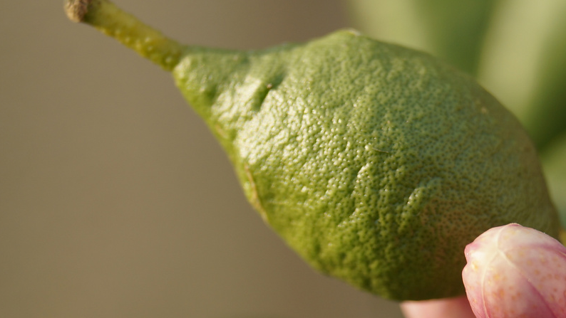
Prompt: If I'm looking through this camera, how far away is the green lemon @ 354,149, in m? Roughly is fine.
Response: Somewhere near 0.09 metres.

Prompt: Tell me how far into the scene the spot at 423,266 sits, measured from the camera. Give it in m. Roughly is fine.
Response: About 0.09 metres from the camera.

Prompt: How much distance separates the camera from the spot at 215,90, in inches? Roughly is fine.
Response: Its depth is about 3 inches.

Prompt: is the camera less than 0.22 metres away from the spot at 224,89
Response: yes

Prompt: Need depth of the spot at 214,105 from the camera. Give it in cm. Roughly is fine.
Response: Estimated at 9 centimetres.

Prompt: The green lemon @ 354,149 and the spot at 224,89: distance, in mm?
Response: About 10 millimetres apart.

